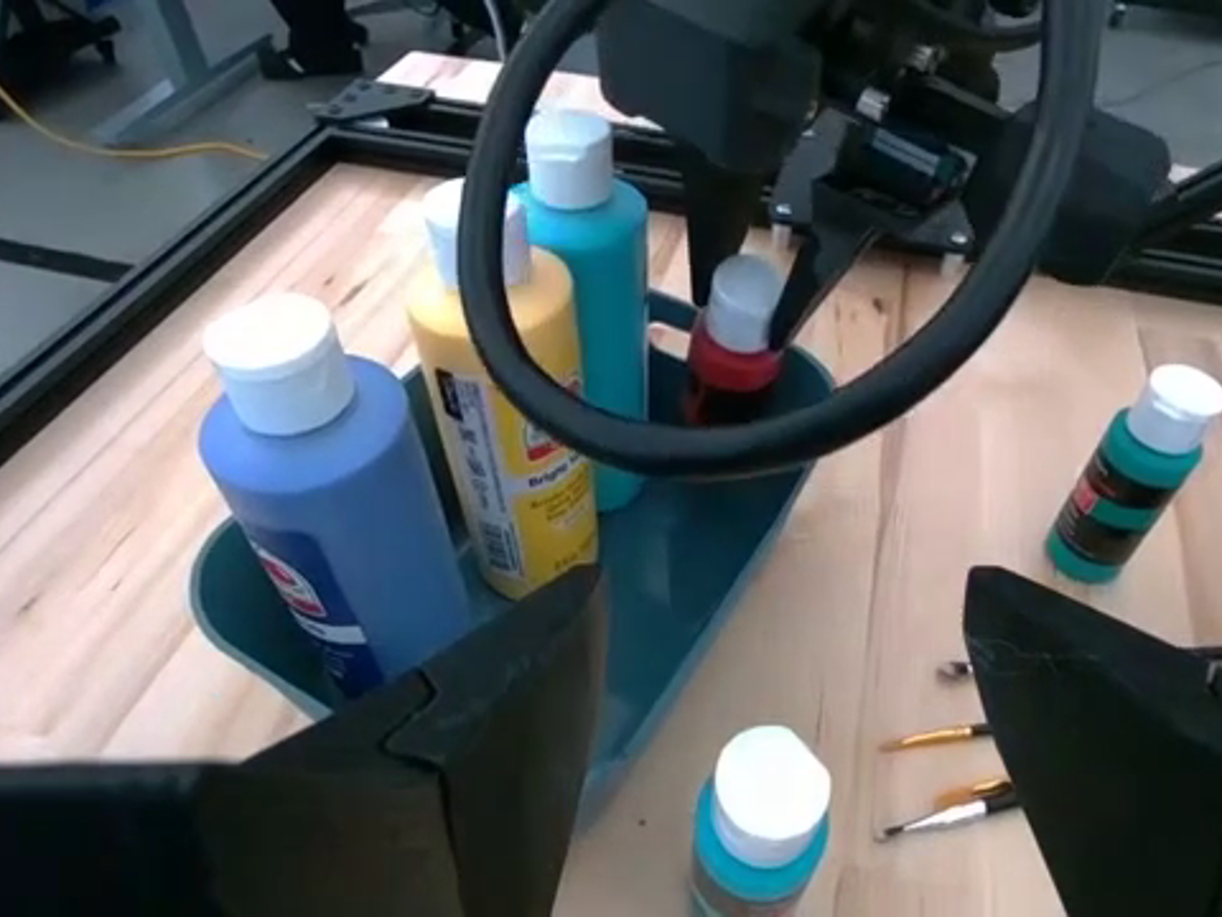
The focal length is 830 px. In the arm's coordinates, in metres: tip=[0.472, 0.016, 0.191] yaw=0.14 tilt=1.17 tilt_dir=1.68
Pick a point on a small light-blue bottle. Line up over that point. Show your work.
Small light-blue bottle: pixel (757, 821)
Spot straight below the gripper: below the image
Error right in the image ≈ 0.005 m
Error up in the image ≈ 0.013 m
Image right, in the arm's axes = (cos(yaw), sin(yaw)) = (cos(0.14), sin(0.14)) = (0.990, 0.140)
Image up, in the arm's axes = (-sin(yaw), cos(yaw)) = (-0.140, 0.990)
Move = error right × image right + error up × image up = 0.005 × (0.990, 0.140) + 0.013 × (-0.140, 0.990) = (0.003, 0.014) m
New position = tip + move = (0.472, 0.016) + (0.003, 0.014) = (0.475, 0.030) m
Length of the move = √(0.003² + 0.014²) = 0.014 m
Lined up to begin with (within 0.02 m)? 0.014 < 0.02, so yes
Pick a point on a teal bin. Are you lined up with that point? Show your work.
Teal bin: pixel (658, 599)
Spot straight below the gripper: below the image
Error right in the image ≈ -0.024 m
Error up in the image ≈ 0.141 m
Image right, in the arm's axes = (cos(yaw), sin(yaw)) = (cos(0.14), sin(0.14)) = (0.990, 0.140)
Image up, in the arm's axes = (-sin(yaw), cos(yaw)) = (-0.140, 0.990)
Move = error right × image right + error up × image up = -0.024 × (0.990, 0.140) + 0.141 × (-0.140, 0.990) = (-0.043, 0.136) m
New position = tip + move = (0.472, 0.016) + (-0.043, 0.136) = (0.429, 0.152) m
Length of the move = √((-0.043)² + 0.136²) = 0.143 m
Lined up (within 0.02 m)? 0.143 ≥ 0.02, so no
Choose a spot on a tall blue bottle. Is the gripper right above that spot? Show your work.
Tall blue bottle: pixel (332, 497)
Spot straight below the gripper: below the image
Error right in the image ≈ -0.099 m
Error up in the image ≈ 0.070 m
Image right, in the arm's axes = (cos(yaw), sin(yaw)) = (cos(0.14), sin(0.14)) = (0.990, 0.140)
Image up, in the arm's axes = (-sin(yaw), cos(yaw)) = (-0.140, 0.990)
Move = error right × image right + error up × image up = -0.099 × (0.990, 0.140) + 0.070 × (-0.140, 0.990) = (-0.108, 0.055) m
New position = tip + move = (0.472, 0.016) + (-0.108, 0.055) = (0.364, 0.071) m
Length of the move = √((-0.108)² + 0.055²) = 0.121 m
Lined up (within 0.02 m)? 0.121 ≥ 0.02, so no
